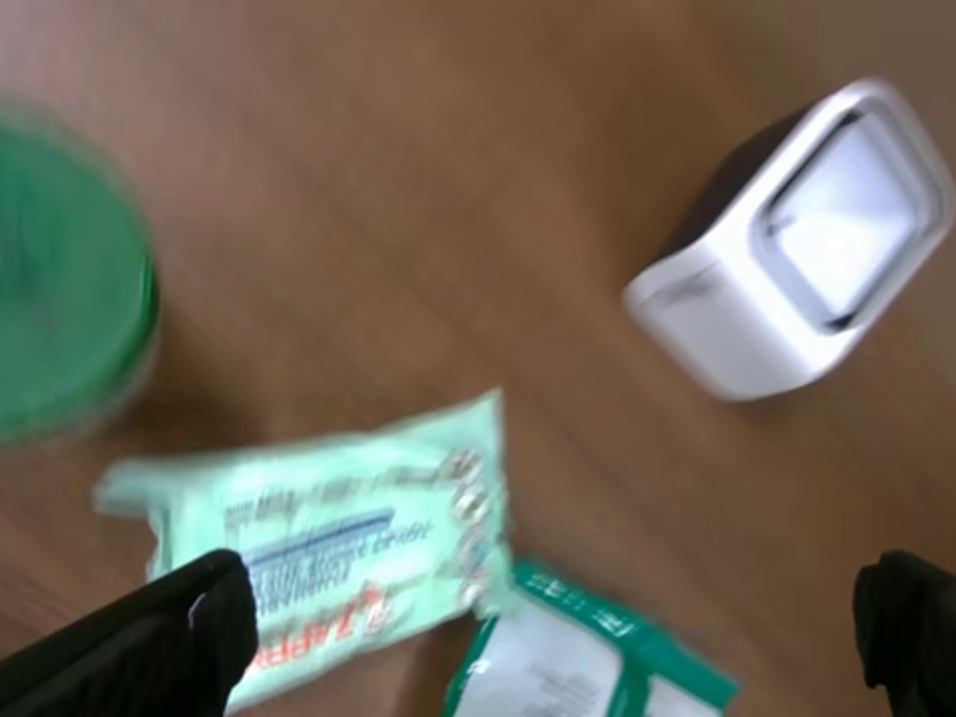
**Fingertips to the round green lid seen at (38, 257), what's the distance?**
Estimated at 11.9 centimeters.

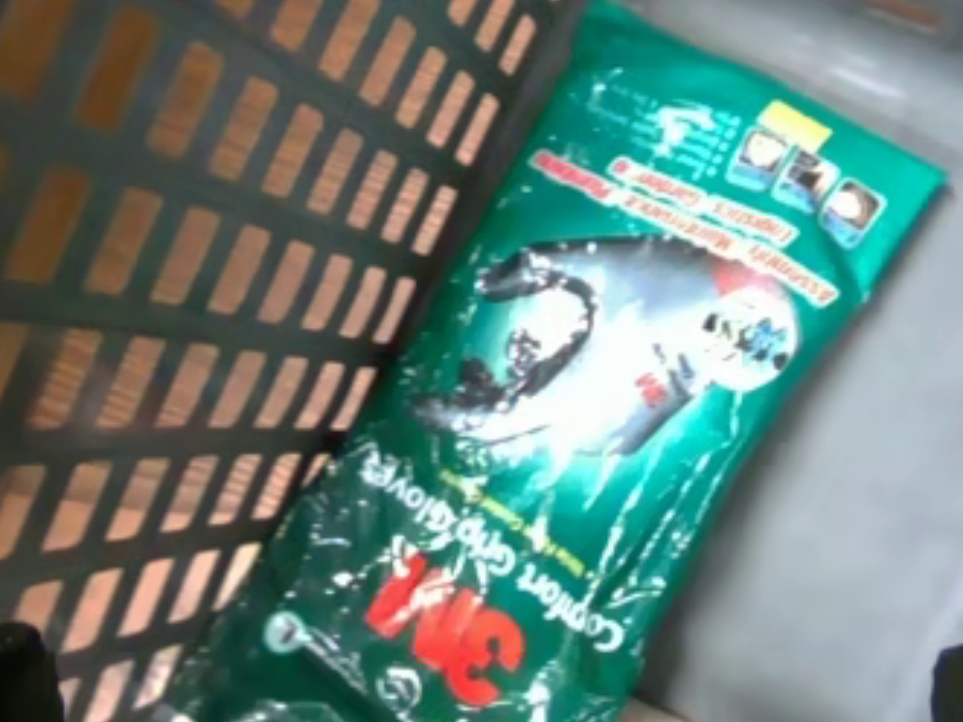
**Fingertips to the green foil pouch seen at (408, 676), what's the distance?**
Estimated at 23.9 centimeters.

